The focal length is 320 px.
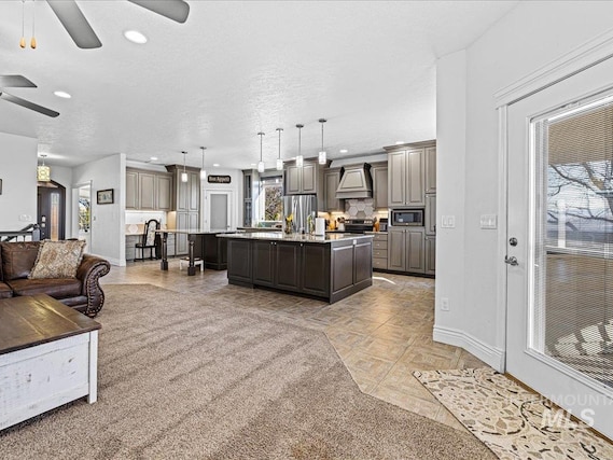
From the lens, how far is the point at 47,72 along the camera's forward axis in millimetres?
3174

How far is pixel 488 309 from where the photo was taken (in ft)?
8.45

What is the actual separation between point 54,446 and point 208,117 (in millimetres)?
4285

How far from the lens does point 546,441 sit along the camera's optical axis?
1.66m

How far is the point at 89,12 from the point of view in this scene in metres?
2.25

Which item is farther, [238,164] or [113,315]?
[238,164]

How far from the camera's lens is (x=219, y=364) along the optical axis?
7.75ft

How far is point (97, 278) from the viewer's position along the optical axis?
347 centimetres

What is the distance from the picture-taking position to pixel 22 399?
5.28 feet

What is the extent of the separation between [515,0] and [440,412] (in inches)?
108

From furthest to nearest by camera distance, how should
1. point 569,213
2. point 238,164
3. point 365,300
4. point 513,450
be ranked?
1. point 238,164
2. point 365,300
3. point 569,213
4. point 513,450

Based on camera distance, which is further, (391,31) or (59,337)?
(391,31)

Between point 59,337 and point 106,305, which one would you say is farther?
point 106,305

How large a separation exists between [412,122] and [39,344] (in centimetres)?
513

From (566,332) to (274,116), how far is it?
4134 mm

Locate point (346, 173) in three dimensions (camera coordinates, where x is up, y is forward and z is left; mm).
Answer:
(1302, 7403, -910)

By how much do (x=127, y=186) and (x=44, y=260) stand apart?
15.8ft

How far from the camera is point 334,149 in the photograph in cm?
694

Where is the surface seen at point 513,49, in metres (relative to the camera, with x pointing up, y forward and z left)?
(1.30, 2.34, -1.47)

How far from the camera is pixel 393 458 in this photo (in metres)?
1.49

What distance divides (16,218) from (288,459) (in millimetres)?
6853

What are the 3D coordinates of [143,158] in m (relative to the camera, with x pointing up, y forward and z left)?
(1.78, 7.76, 4.09)

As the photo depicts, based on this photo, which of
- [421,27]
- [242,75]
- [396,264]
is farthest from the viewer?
[396,264]
